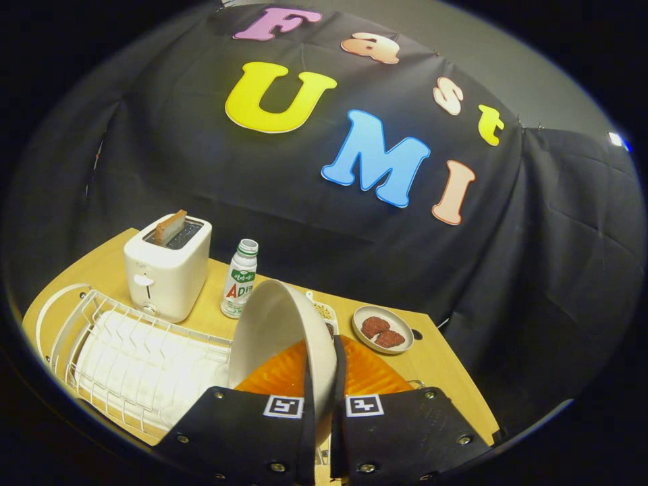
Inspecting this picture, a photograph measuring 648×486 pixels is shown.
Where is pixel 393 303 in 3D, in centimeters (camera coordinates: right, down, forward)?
(28.3, 28.2, 84.2)

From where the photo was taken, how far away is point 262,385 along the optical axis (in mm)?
78

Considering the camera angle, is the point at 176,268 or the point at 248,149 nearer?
the point at 176,268

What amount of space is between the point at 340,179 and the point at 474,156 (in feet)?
2.011

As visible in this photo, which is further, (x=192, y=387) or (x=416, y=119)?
(x=416, y=119)

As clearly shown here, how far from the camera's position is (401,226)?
740mm

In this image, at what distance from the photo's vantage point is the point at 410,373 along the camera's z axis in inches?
15.19

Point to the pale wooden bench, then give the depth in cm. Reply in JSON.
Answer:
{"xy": [438, 365], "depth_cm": 42.5}

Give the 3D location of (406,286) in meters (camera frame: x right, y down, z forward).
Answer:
(0.330, 0.197, 0.824)

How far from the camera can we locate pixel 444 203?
0.746m

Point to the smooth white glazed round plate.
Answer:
(279,331)

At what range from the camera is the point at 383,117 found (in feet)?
1.977

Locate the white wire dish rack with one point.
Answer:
(127, 352)

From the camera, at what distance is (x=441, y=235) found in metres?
0.782

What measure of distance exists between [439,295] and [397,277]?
0.869 feet

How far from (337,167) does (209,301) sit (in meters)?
0.542

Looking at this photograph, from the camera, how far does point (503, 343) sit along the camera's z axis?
595 millimetres

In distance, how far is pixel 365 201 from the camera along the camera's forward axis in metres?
0.687

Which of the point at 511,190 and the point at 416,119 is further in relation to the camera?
the point at 511,190

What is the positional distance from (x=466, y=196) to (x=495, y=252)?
32.6 cm

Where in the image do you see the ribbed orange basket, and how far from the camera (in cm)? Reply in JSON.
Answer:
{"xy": [374, 375], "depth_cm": 8.5}
